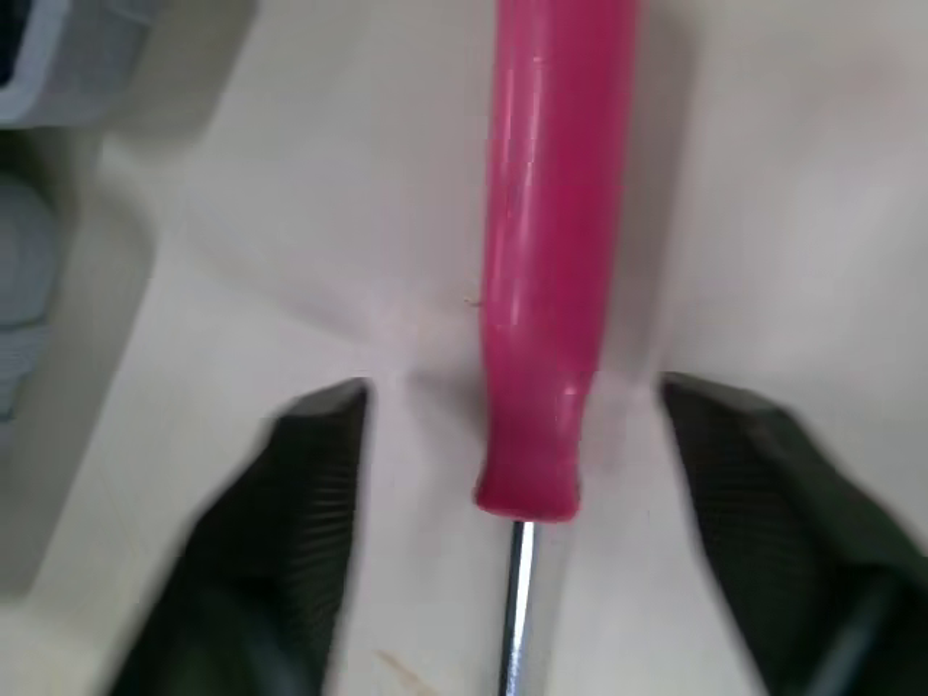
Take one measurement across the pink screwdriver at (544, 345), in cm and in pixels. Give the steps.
Physical size ~ 2.0 cm
Opposite edges: (482, 342), (599, 349)
Apparent size = sqrt((599 - 482)**2 + (349 - 342)**2) = 117 px
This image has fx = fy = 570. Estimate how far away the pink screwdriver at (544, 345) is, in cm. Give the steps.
Distance = focal length * physical size / apparent size = 570 * 2.0 / 117 = 9.7 cm
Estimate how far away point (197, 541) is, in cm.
6.5
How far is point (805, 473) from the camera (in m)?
0.066
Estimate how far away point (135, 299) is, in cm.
11.0
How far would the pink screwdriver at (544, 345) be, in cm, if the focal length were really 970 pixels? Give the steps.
Distance = focal length * physical size / apparent size = 970 * 2.0 / 117 = 16.6 cm
